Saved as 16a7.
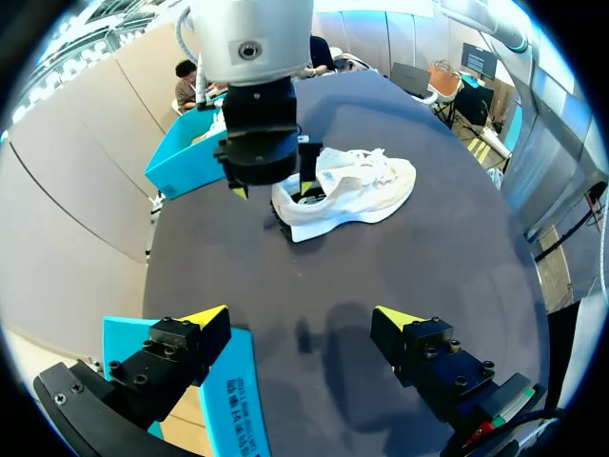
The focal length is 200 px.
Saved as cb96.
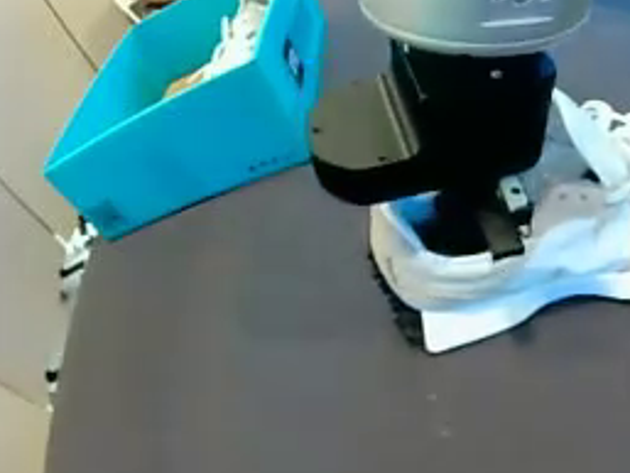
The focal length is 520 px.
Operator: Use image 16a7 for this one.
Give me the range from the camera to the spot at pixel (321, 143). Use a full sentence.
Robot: The distance between the lens and the spot at pixel (321, 143) is 9.1 in.
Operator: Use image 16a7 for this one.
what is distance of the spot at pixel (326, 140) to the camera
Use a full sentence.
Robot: The estimated depth of the spot at pixel (326, 140) from the camera is 20.2 in.
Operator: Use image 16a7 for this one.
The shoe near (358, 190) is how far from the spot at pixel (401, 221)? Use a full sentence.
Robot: The segment joining the spot at pixel (401, 221) and the shoe near (358, 190) has a length of 4.8 in.
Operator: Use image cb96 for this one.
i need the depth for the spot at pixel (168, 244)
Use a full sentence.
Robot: The camera is separated from the spot at pixel (168, 244) by 23.3 in.
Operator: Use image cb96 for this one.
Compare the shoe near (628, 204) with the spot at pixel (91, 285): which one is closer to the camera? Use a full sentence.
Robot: Weighing the shoe near (628, 204) against the spot at pixel (91, 285) for camera distance, the nearer is the shoe near (628, 204).
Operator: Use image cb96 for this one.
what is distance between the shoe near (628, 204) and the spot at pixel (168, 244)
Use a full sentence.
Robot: The distance separating the shoe near (628, 204) and the spot at pixel (168, 244) is roughly 18.9 in.
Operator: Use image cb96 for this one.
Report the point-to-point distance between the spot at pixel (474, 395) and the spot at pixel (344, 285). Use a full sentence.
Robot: A straight line from the spot at pixel (474, 395) to the spot at pixel (344, 285) would be 6.0 in long.
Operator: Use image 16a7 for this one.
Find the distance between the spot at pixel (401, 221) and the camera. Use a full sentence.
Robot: The spot at pixel (401, 221) is at a depth of 13.9 in.
